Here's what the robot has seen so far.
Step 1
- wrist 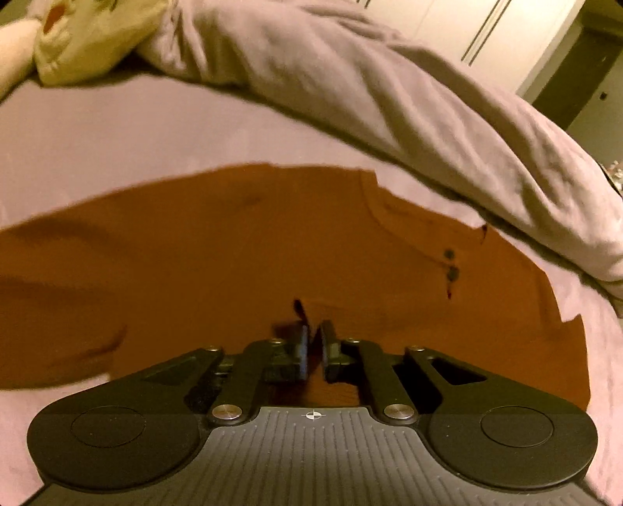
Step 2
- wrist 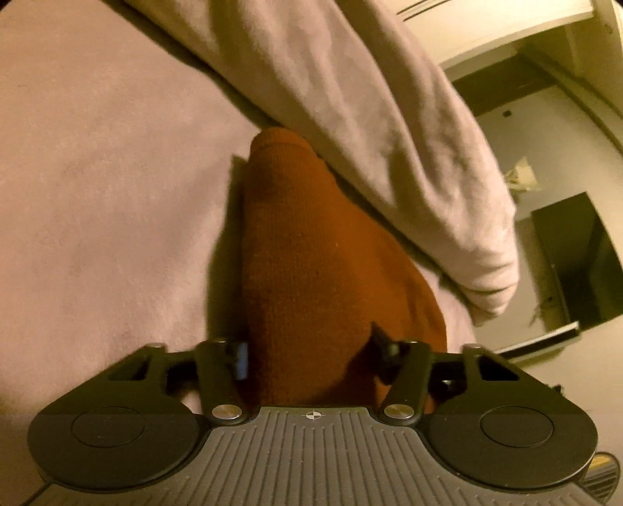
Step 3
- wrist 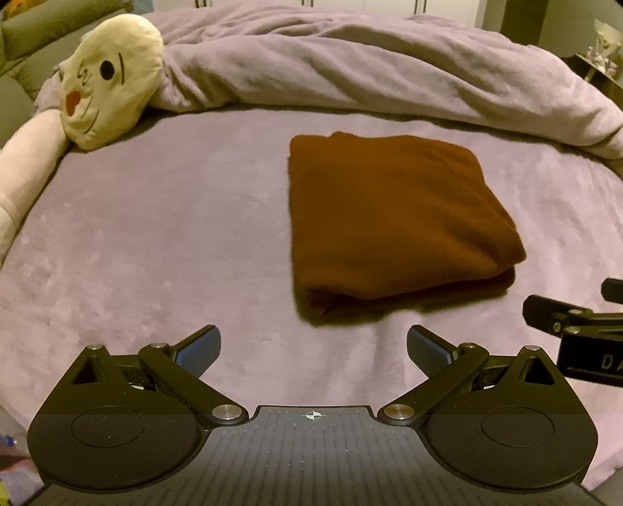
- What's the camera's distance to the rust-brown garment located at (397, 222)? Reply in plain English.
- Roughly 25.7 centimetres from the viewpoint.
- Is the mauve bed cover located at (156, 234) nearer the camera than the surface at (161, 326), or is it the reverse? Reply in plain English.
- Should be the surface at (161, 326).
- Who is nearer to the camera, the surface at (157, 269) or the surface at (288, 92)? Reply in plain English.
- The surface at (157, 269) is in front.
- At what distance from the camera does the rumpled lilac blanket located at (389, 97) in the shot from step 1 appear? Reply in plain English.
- The camera is 31.0 centimetres from the rumpled lilac blanket located at (389, 97) in the shot from step 1.
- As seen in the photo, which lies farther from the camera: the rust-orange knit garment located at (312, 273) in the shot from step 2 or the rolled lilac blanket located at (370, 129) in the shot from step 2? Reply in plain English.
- It's the rolled lilac blanket.
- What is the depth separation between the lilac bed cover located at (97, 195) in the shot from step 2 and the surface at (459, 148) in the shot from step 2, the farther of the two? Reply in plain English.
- It's 18.0 centimetres farther away.
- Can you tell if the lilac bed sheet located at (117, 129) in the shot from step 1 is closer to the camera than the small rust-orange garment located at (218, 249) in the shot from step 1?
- no
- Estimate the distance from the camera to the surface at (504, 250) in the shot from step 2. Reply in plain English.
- Estimated at 46.0 centimetres.
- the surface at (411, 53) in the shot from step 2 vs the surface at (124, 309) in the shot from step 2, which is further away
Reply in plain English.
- The more distant is the surface at (411, 53) in the shot from step 2.
